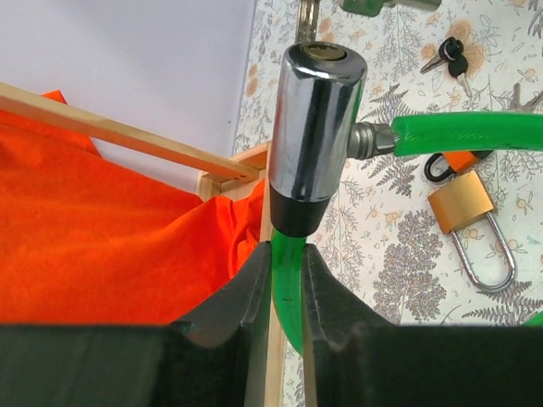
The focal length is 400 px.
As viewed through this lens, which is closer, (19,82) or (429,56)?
(429,56)

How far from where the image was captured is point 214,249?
0.616m

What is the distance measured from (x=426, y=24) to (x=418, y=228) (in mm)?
263

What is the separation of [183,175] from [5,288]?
39.5 centimetres

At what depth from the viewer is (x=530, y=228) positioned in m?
0.342

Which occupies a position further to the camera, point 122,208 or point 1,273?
point 122,208

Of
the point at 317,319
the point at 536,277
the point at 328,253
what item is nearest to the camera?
the point at 317,319

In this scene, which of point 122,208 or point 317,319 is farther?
point 122,208

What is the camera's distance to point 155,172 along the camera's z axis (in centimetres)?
71.5

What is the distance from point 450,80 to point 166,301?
434 mm

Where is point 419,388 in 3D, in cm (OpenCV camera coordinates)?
(1.2, 1.4, 3.0)

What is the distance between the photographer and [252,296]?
0.307 ft

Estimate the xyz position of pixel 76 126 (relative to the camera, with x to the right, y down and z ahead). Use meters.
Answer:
(-0.258, -0.102, 0.538)

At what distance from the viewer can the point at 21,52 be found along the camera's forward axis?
1.988 ft

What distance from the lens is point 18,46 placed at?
0.604 meters

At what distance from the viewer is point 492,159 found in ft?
1.262

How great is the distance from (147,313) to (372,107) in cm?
38.7

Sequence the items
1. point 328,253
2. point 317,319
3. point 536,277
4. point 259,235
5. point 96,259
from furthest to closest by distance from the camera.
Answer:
point 259,235
point 328,253
point 96,259
point 536,277
point 317,319

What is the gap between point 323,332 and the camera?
7.0cm

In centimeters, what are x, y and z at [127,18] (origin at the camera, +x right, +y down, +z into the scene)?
(-25.4, -32.8, 71.1)

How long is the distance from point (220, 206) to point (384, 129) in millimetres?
585

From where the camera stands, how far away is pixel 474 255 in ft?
1.238

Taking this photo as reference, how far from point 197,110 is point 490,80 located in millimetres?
536
